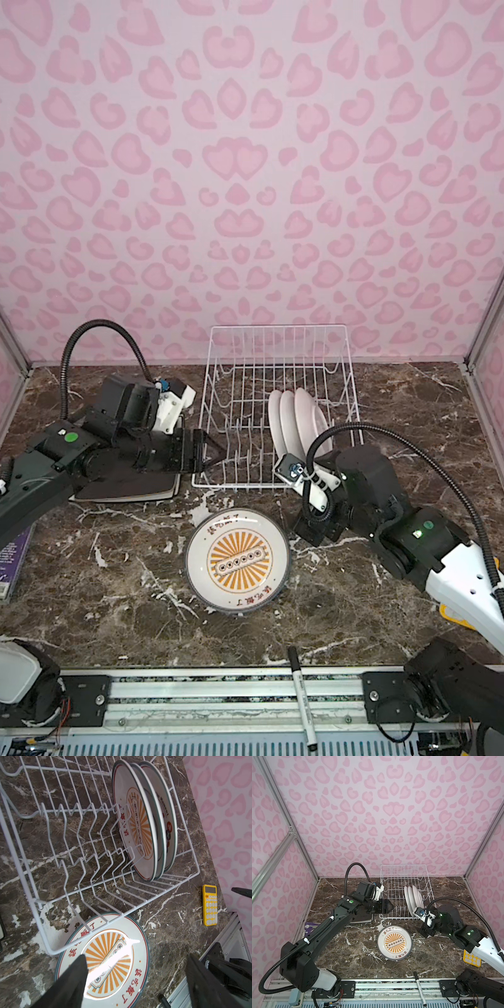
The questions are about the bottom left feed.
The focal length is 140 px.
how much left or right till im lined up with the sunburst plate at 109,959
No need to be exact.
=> Left: 53 mm.
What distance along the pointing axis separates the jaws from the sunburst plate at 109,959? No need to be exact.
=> 140 mm.
